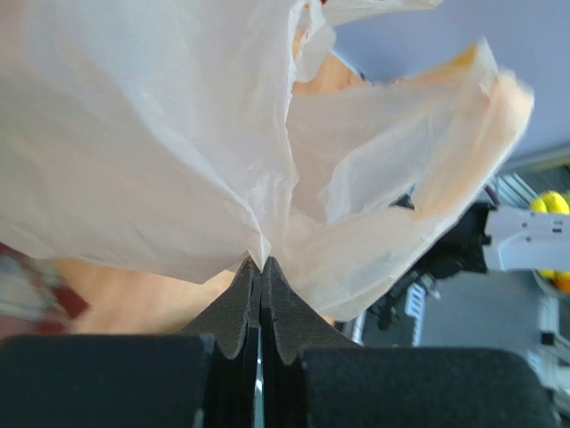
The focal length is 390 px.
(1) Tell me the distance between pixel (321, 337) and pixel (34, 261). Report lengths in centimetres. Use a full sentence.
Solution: Pixel (34, 261) lies at a distance from pixel (321, 337) of about 30 cm.
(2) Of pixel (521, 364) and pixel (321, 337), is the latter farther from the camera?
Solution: yes
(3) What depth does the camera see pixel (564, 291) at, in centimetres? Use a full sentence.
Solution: Seen from the camera, pixel (564, 291) lies at a depth of 83 cm.
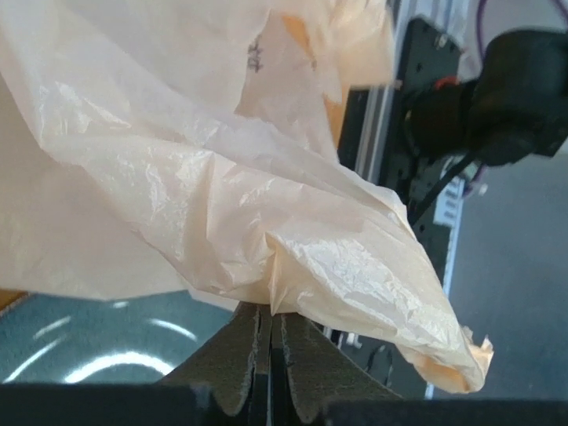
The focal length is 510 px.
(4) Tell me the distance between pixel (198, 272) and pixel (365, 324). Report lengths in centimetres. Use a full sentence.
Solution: Pixel (365, 324) lies at a distance from pixel (198, 272) of about 4 cm.
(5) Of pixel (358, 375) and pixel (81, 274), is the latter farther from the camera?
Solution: yes
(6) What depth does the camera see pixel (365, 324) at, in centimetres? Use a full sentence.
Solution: Seen from the camera, pixel (365, 324) lies at a depth of 12 cm.
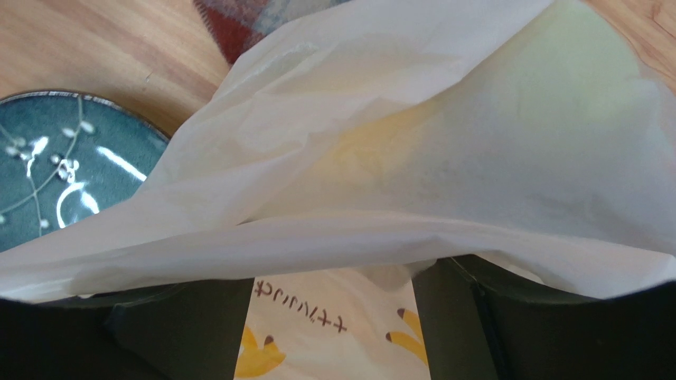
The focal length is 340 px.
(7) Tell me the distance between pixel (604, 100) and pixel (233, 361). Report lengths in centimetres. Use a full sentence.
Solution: Pixel (233, 361) lies at a distance from pixel (604, 100) of about 23 cm.
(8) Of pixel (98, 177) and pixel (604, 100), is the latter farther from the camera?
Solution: no
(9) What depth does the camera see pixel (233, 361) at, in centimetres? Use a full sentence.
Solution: Seen from the camera, pixel (233, 361) lies at a depth of 11 cm.
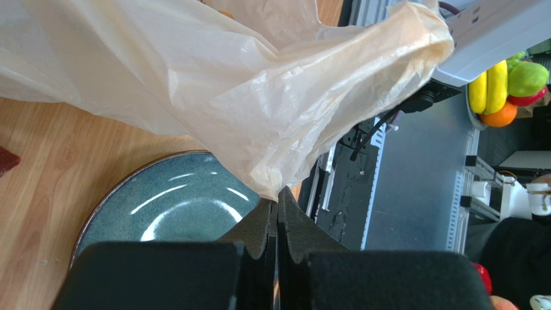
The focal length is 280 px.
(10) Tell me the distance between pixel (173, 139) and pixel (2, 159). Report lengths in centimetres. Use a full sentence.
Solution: Pixel (2, 159) lies at a distance from pixel (173, 139) of about 12 cm.
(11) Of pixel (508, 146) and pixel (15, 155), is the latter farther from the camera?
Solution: no
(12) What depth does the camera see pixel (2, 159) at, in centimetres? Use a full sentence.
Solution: Seen from the camera, pixel (2, 159) lies at a depth of 19 cm.
